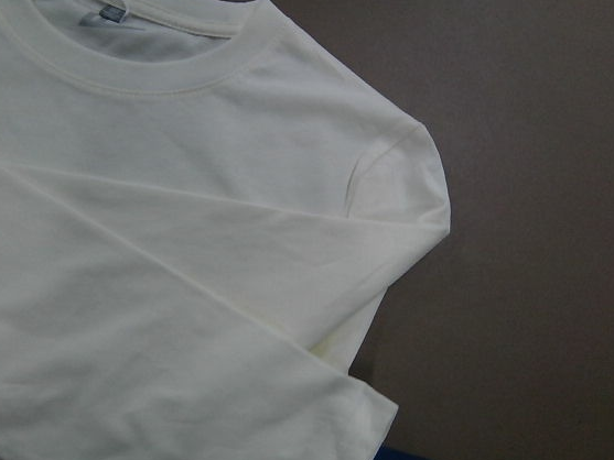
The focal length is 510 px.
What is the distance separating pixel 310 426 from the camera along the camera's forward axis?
28.8cm

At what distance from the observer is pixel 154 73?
1.059 ft

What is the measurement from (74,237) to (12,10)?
15.3 cm

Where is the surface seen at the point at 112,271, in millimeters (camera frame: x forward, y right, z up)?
(291, -111, -24)

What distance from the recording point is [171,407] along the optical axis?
279 millimetres

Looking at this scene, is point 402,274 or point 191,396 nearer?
point 191,396

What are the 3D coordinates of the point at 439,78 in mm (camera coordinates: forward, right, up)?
(354, 91, 105)

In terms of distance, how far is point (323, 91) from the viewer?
33.7 cm

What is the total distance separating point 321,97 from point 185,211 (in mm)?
116

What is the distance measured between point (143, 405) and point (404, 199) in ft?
0.648

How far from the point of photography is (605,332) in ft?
1.077

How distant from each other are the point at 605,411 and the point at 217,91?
316 mm

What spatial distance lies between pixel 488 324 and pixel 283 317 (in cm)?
12.9

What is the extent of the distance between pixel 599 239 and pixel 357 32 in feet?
0.707

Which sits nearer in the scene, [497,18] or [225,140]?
[225,140]

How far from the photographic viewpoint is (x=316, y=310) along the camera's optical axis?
0.304m

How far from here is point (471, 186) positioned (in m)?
0.338

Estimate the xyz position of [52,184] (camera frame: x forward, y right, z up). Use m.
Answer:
(0.297, -0.149, 0.027)

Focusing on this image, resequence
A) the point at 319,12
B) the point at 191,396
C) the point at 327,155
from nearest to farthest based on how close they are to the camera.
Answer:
the point at 191,396
the point at 327,155
the point at 319,12

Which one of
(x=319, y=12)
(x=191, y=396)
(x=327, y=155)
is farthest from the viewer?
(x=319, y=12)

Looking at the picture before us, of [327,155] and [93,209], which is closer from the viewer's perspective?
[93,209]

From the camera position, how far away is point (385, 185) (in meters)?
0.329

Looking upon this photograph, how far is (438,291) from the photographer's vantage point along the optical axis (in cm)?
31.8
